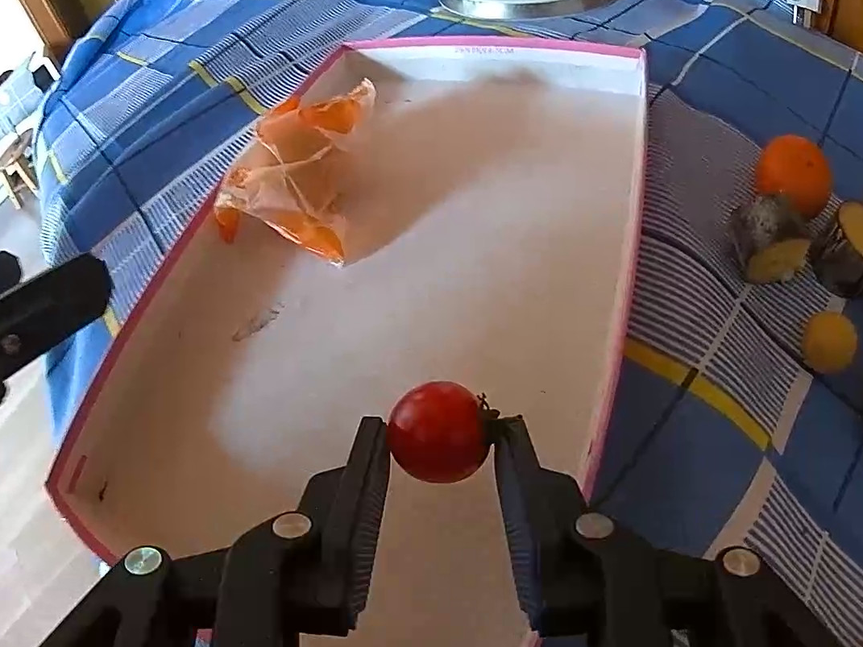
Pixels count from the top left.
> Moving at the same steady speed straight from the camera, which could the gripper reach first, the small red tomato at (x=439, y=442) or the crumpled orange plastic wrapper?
The small red tomato
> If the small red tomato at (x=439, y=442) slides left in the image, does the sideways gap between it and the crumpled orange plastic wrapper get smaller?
Yes
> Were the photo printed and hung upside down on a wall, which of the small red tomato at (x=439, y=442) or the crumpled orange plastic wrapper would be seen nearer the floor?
The crumpled orange plastic wrapper
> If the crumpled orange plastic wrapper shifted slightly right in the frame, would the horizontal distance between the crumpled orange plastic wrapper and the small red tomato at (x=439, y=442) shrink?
Yes
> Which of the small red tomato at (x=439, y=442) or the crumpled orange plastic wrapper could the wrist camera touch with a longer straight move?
The crumpled orange plastic wrapper
